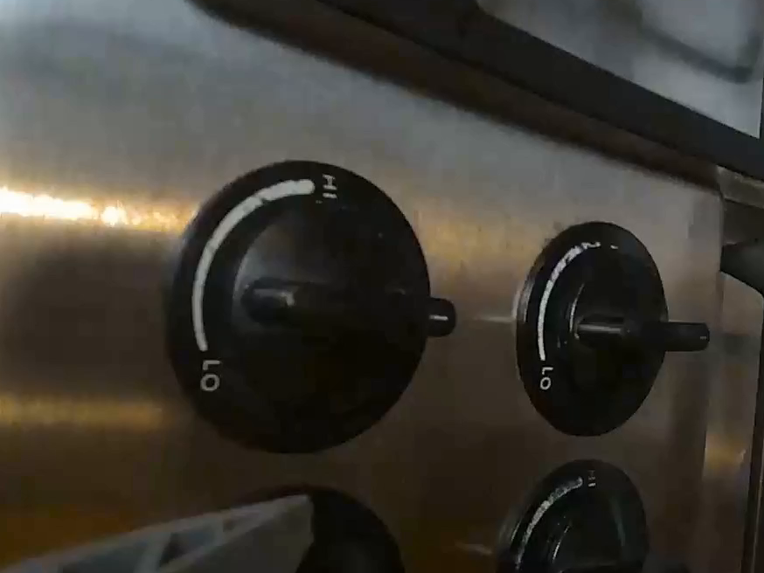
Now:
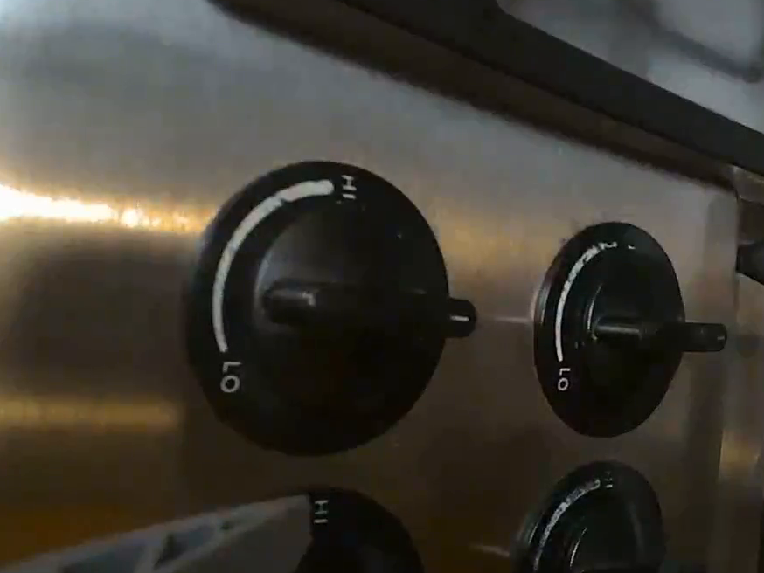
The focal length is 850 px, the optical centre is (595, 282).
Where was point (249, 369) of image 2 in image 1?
[229, 368]
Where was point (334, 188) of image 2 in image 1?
[315, 187]
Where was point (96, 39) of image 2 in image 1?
[77, 39]
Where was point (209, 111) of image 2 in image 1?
[190, 111]
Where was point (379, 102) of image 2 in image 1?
[361, 102]
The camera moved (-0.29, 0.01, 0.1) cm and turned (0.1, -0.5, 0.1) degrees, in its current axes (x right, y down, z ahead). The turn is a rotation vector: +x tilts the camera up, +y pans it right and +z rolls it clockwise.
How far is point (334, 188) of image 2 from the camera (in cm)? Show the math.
In image 1: (315, 187)
Lens distortion: small
Corrected for the turn = (315, 187) rotated by (-0.1, 0.5, -0.1) degrees = (323, 189)
Shift in x = 323 − 334 = -11 px
Pixels from centre = 323 − 595 = -272 px
Depth = (focal length × move right − pixels from centre × move ahead) ÷ shift = (850 × (-0.29) − (-272) × 0.1) ÷ (-11) = (-246.5 − (-27.2)) ÷ (-11) = -219.3 ÷ (-11) = 19.9 cm
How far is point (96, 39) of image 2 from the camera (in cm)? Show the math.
In image 1: (77, 39)
Lens distortion: too large to triangulate
Depth by eye ≈ 15.9 cm
